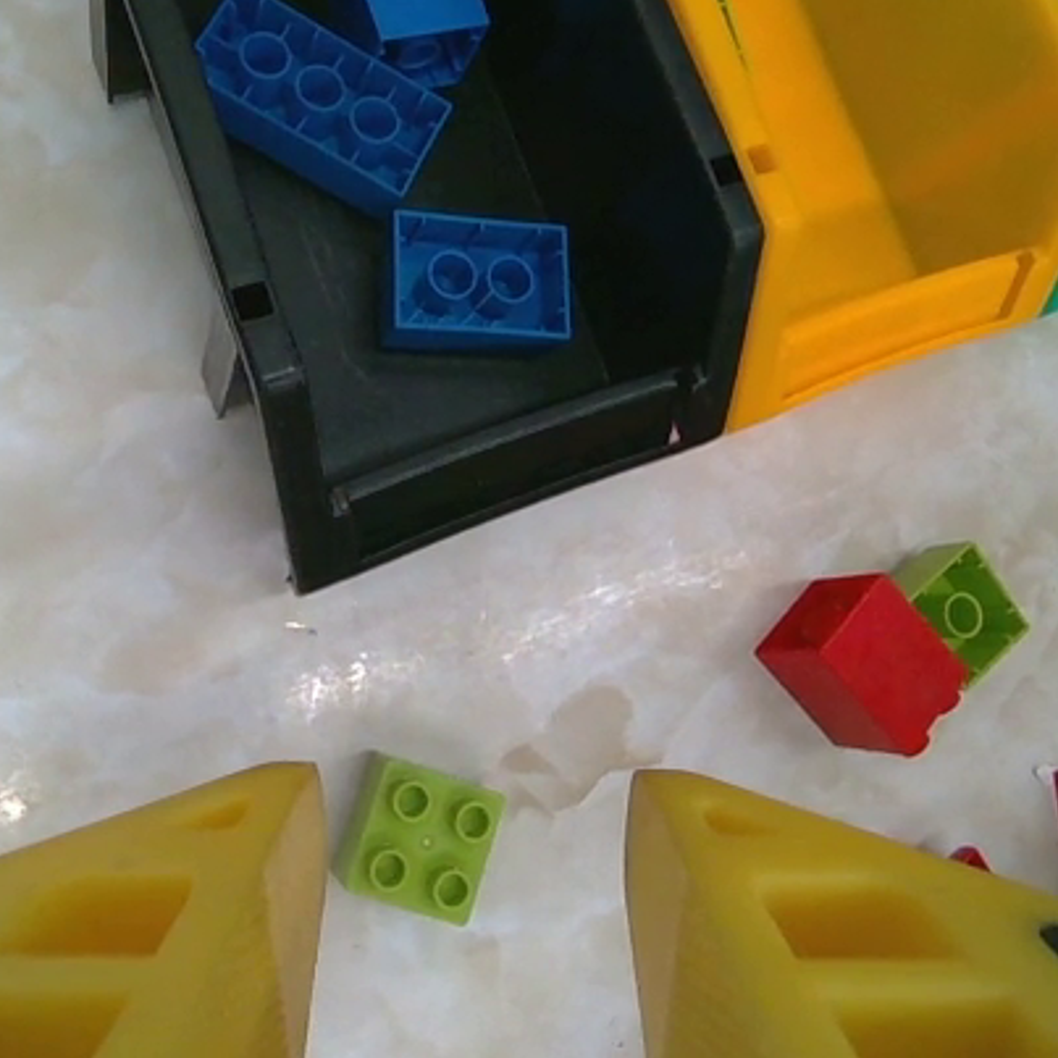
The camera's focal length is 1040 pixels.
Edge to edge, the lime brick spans 3.4 centimeters.
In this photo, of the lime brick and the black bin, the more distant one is the lime brick.
